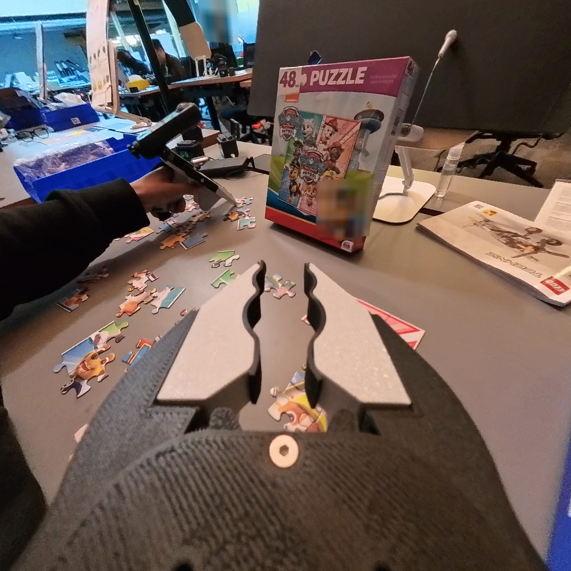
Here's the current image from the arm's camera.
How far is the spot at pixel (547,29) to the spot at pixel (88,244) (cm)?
57.8

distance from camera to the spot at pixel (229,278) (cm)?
35.2

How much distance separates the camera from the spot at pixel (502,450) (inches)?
7.0

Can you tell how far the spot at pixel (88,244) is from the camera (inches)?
14.3

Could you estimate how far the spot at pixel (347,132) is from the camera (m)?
0.296

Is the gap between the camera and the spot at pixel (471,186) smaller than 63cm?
yes

